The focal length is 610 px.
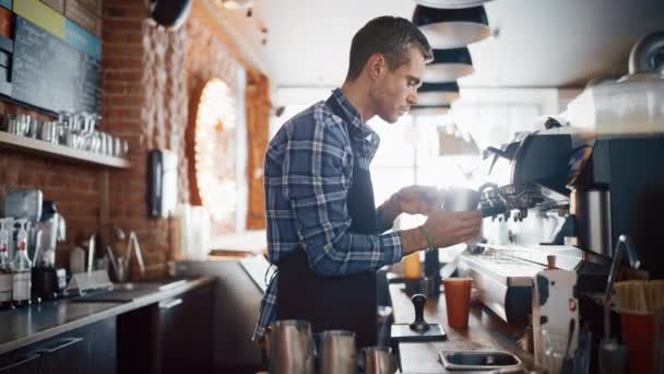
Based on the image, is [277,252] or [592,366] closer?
[592,366]

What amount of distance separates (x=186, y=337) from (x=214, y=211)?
1983 mm

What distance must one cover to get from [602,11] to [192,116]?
3966 mm

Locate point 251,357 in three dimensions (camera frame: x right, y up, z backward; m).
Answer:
(-0.57, -1.21, -4.39)

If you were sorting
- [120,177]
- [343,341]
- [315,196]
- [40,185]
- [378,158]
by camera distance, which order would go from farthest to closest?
[378,158] → [120,177] → [40,185] → [315,196] → [343,341]

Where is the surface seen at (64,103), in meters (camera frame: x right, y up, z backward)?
(-1.46, 0.46, -3.36)

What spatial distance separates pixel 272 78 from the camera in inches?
327

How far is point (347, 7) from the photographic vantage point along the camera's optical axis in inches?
216

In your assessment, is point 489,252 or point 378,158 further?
point 378,158

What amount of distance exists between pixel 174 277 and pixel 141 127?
3.48 ft

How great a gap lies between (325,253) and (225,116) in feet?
14.9

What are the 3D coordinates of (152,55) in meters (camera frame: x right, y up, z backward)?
(-1.18, 0.86, -4.02)

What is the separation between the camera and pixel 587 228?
1598mm

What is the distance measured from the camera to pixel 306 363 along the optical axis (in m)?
1.13

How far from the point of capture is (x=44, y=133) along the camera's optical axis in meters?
2.83

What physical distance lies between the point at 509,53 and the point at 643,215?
5.95 metres

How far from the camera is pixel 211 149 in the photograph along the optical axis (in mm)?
5637

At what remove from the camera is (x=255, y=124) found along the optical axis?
7.65 meters

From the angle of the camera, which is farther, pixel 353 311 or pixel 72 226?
pixel 72 226

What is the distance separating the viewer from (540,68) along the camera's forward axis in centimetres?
796

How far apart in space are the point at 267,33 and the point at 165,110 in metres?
2.27

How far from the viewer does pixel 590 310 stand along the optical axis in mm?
1395

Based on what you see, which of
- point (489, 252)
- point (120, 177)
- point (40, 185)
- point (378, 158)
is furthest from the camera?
point (378, 158)
